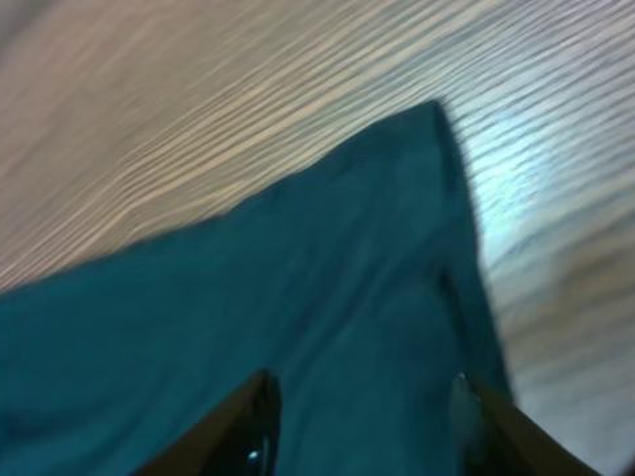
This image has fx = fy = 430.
What forward advance puts the fingertips level with the dark cloth seen at column 319, row 286? Round it.
=> 11 cm
Is the gripper pointing at the dark cloth seen at column 319, row 286 tightly enough, meaning within 2.3 cm?
=> no
